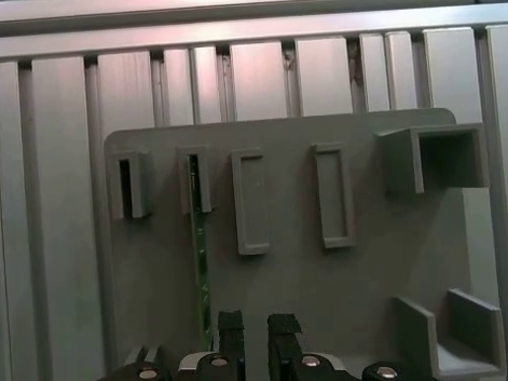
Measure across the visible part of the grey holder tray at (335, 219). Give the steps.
True span ≈ 20.5 cm
Edge pixels: (114, 277), (465, 251)
Span in pixels = sqrt((465 - 114)^2 + (277 - 251)^2) = 352 px
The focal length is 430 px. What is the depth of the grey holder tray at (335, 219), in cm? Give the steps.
Distance from the camera = focal length * true span / span in pixels = 430 * 20.5 / 352 = 25.0 cm
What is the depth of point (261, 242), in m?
0.237
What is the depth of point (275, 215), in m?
0.246
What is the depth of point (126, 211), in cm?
22.5
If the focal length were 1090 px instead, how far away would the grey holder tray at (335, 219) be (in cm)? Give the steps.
Distance from the camera = focal length * true span / span in pixels = 1090 * 20.5 / 352 = 63.5 cm
